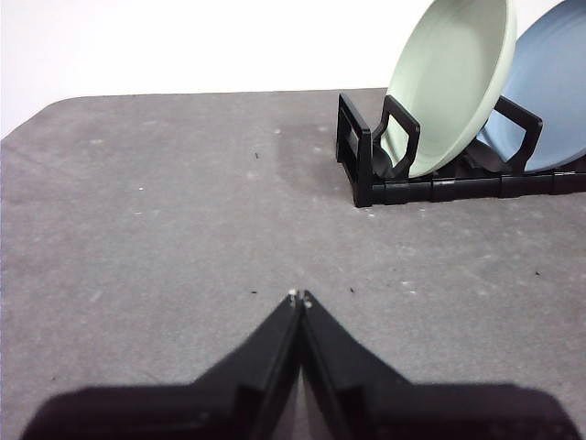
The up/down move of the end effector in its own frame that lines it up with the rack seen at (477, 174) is 3 centimeters down.
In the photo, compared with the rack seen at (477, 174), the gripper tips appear lower.
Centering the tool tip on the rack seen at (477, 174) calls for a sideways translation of 18 centimeters to the right.
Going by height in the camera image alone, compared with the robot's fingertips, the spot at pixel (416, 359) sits lower.
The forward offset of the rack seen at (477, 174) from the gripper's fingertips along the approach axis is 30 centimeters.
